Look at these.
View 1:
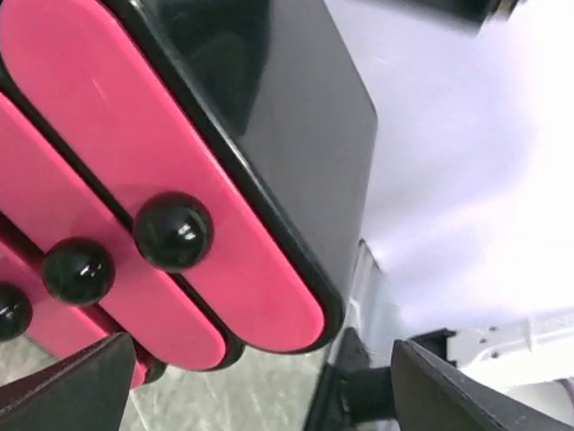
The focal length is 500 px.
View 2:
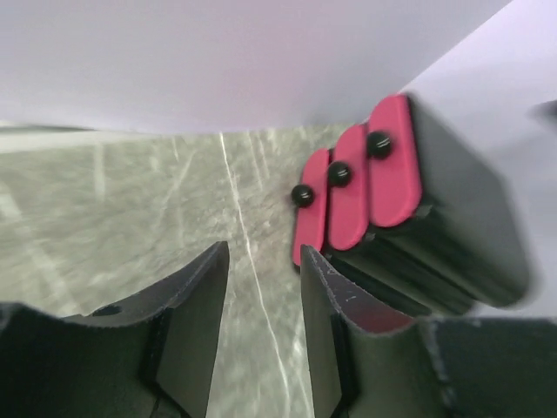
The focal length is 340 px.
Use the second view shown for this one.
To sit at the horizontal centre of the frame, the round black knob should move left.
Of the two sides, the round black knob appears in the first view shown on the left.
